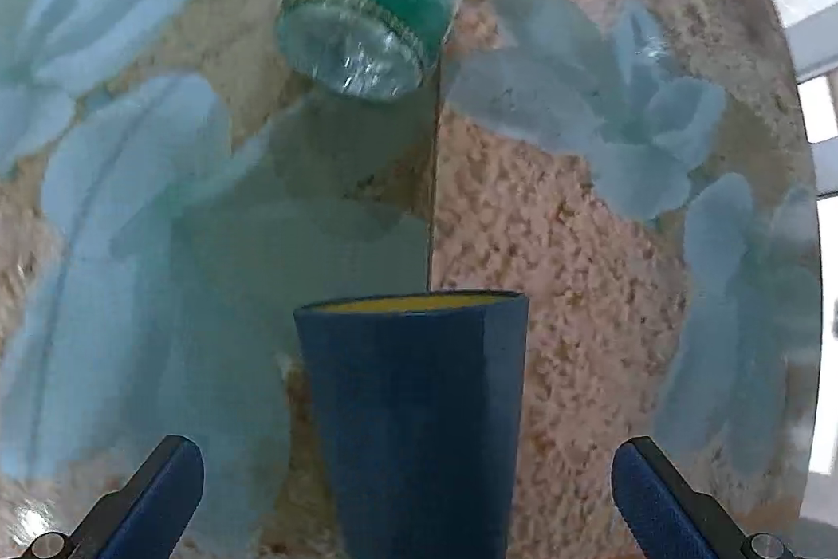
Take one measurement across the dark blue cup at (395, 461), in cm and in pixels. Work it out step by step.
Real size ≈ 6.1 cm
Opposite edges: (327, 467), (516, 453)
Size in the image = sqrt((516 - 327)^2 + (467 - 453)^2) = 190 px
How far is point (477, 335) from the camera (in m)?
0.131
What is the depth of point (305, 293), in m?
0.192
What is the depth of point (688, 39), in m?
0.256
